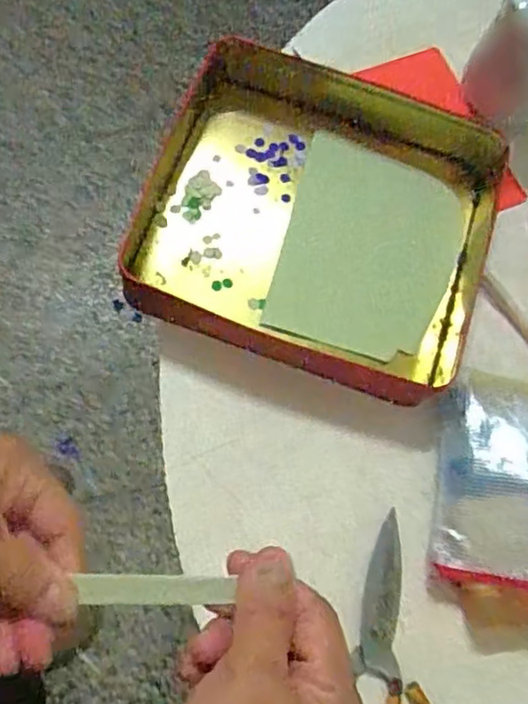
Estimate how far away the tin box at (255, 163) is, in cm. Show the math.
Opposite edges: (154, 160), (481, 278)
Physical span ≈ 28.4 cm
Apparent span = √((481 − 154)² + (278 − 160)²) = 348 px
Focal length ≈ 640 px
Distance from the camera = focal length × physical span / apparent span = 640 × 28.4 / 348 = 52.2 cm
